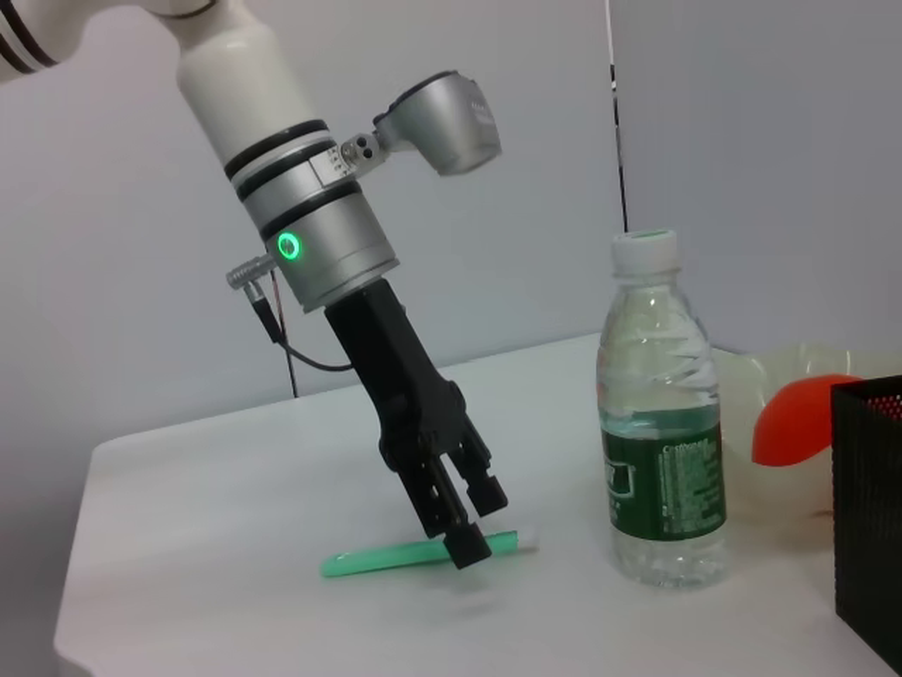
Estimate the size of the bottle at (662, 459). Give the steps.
Physical size ≈ 17.7 cm
Edge pixels: (644, 231), (673, 587)
Size in pixels = √((673 - 644)² + (587 - 231)²) = 357 px
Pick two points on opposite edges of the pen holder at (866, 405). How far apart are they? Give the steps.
Physical size ≈ 11.1 cm
Edge pixels: (866, 381), (866, 641)
Size in pixels = 641 - 381 = 260 px
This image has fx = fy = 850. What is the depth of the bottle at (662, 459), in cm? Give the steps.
Distance from the camera = focal length × physical size / size in pixels = 850 × 17.7 / 357 = 42.1 cm
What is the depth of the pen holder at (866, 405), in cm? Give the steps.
Distance from the camera = focal length × physical size / size in pixels = 850 × 11.1 / 260 = 36.3 cm
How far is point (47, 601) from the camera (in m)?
0.861
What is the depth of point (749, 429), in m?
0.604
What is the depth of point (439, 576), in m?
0.479
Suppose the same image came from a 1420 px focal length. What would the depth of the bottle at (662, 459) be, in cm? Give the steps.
Distance from the camera = focal length × physical size / size in pixels = 1420 × 17.7 / 357 = 70.4 cm
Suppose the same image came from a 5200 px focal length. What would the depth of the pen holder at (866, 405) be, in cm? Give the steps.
Distance from the camera = focal length × physical size / size in pixels = 5200 × 11.1 / 260 = 222.0 cm
